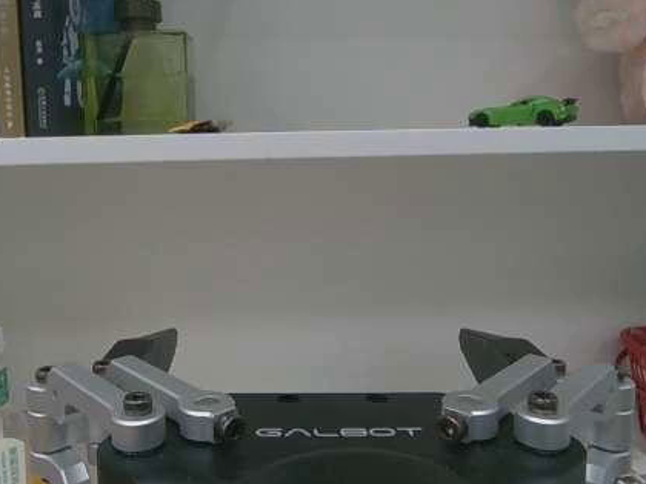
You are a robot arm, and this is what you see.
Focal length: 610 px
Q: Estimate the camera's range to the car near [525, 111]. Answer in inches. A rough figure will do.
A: 19 inches
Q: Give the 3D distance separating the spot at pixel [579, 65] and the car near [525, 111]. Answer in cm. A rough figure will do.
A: 26 centimeters
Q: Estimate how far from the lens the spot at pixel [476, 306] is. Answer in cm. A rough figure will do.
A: 71 centimeters
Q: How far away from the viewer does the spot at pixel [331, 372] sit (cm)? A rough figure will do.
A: 70 centimeters
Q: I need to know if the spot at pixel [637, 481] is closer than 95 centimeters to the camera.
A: Yes
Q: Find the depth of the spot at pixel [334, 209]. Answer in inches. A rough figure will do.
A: 26 inches
